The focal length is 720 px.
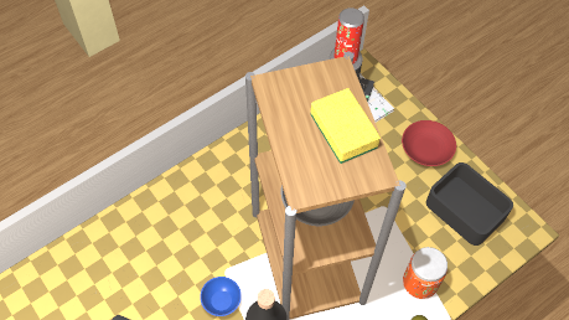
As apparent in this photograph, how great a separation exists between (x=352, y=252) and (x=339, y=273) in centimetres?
25.9

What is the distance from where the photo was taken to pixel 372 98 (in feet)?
5.823

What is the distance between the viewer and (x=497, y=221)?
155.9 cm

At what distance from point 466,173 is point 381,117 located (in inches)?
9.82

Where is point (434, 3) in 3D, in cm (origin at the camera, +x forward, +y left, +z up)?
(284.1, -59.2, 61.9)

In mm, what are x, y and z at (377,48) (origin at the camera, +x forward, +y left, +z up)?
(2721, -352, 421)

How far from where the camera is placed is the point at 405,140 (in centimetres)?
170.9

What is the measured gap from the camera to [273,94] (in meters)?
1.157

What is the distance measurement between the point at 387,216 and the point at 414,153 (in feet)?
1.897

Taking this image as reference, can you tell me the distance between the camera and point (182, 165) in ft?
5.526

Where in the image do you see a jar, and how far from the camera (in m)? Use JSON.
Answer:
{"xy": [425, 273], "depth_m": 1.441}

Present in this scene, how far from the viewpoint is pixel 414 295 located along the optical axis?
152.0cm

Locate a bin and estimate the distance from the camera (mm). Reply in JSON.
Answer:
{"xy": [469, 204], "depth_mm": 1642}

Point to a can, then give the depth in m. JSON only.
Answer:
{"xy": [348, 32], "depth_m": 1.479}

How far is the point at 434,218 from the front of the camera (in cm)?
162.6

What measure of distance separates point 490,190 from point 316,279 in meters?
0.439

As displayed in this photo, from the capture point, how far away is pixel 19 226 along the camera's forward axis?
4.880 ft
